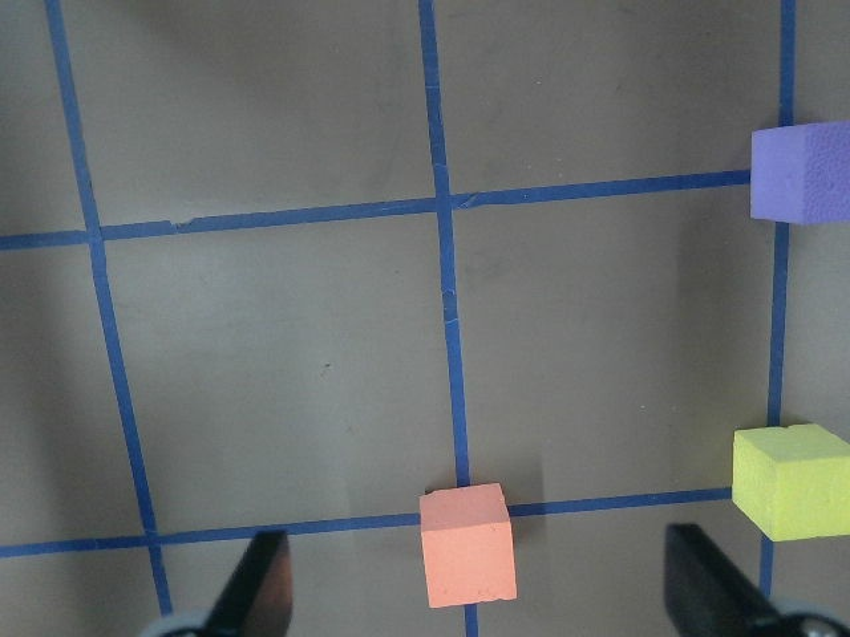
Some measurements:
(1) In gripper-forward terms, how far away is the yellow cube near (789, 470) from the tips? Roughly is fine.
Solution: 24 cm
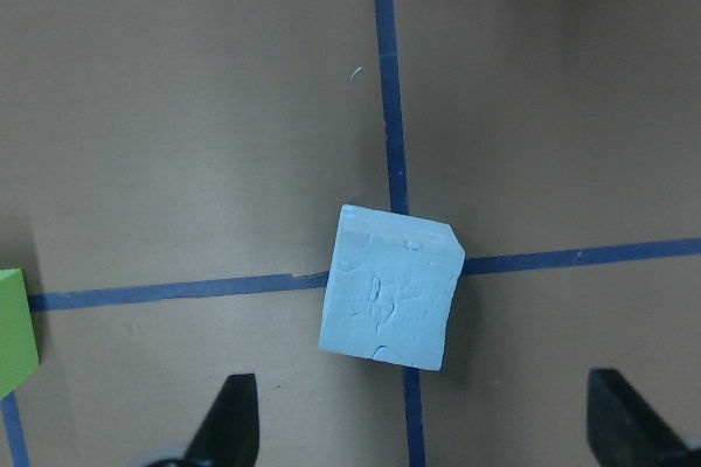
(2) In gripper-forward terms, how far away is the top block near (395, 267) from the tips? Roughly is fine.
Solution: 9 cm
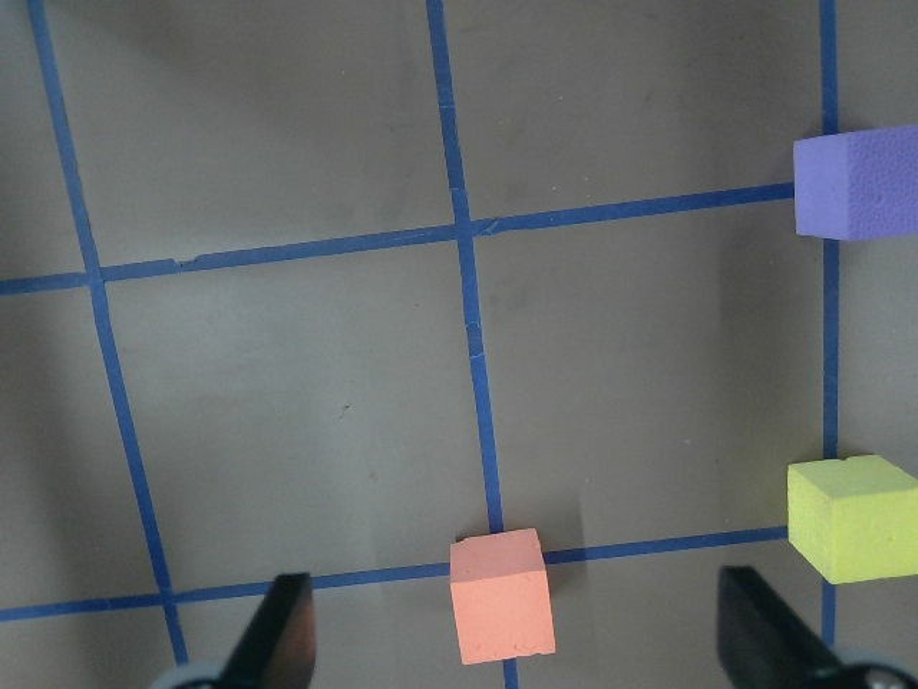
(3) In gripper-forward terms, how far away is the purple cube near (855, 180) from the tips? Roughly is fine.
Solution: 22 cm
